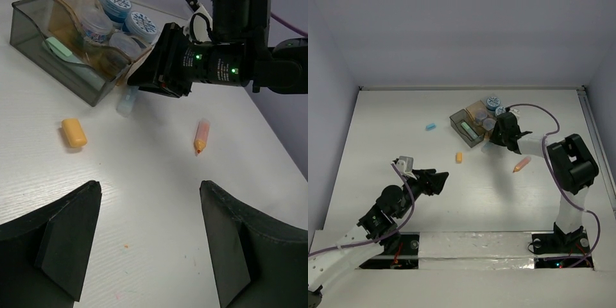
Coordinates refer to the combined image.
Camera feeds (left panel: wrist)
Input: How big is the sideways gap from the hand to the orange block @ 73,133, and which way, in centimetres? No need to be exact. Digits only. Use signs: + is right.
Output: -11
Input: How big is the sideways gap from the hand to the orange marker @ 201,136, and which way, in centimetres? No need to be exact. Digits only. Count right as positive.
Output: +9
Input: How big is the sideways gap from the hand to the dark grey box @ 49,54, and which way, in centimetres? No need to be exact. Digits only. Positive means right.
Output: -15
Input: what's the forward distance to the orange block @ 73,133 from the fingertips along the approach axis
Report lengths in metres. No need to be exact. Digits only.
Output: 0.15
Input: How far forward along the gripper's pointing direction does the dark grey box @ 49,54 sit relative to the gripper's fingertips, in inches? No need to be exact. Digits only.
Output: 10
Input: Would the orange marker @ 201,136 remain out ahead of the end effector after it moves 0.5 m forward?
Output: no
